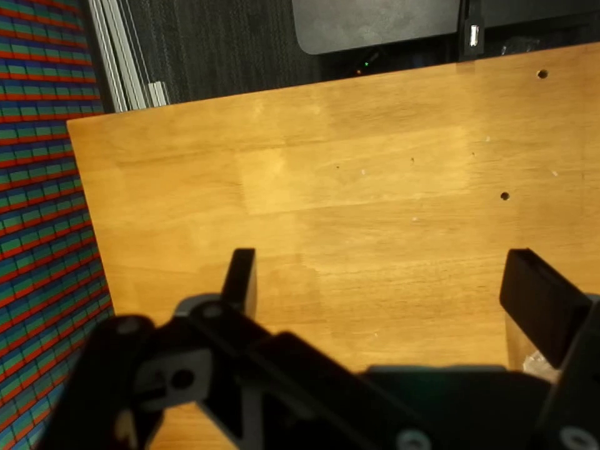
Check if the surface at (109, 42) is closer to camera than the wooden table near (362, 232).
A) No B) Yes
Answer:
A
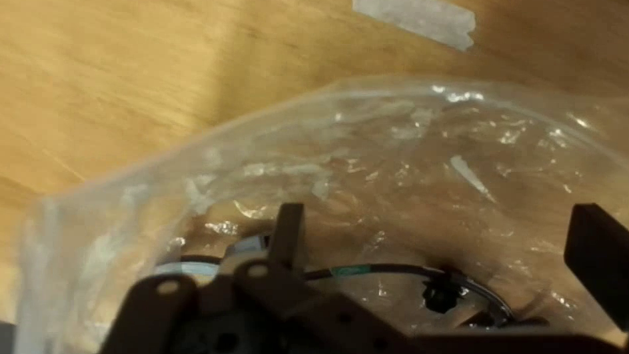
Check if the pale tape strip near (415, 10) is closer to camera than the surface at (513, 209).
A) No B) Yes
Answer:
B
